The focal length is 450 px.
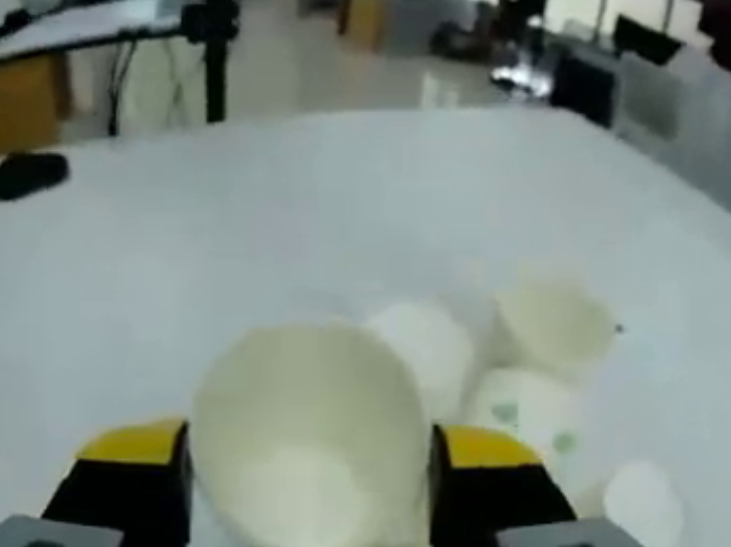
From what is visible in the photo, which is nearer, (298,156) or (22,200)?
(22,200)

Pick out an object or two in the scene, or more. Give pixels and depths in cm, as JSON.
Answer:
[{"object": "white table", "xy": [241, 226], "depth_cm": 39.2}, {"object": "upright cup", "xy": [555, 322], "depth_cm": 22.8}, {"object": "white paper cup", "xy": [304, 434], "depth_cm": 11.5}, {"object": "upside-down cup", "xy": [430, 346], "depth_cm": 20.2}, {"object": "tipped printed cup", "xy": [523, 409], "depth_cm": 20.0}]

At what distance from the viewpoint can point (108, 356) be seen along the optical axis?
0.254 m

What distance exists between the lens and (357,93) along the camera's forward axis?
3.440m

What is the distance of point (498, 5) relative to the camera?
14.425 feet

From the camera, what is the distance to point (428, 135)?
64.2 cm

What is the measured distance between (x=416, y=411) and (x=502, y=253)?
332 mm

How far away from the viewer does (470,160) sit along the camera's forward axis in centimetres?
59.2

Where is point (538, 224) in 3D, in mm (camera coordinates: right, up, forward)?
(198, 52, 481)

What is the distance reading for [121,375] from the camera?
246 mm

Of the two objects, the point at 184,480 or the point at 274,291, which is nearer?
the point at 184,480

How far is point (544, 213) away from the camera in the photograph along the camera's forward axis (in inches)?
19.83

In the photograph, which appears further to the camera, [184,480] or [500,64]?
[500,64]

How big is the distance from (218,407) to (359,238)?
30.0cm

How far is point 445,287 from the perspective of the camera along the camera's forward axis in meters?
0.368

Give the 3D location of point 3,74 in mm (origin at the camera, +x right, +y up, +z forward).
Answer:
(-1327, 719, 1126)

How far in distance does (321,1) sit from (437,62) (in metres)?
1.663

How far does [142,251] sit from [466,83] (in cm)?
452.7
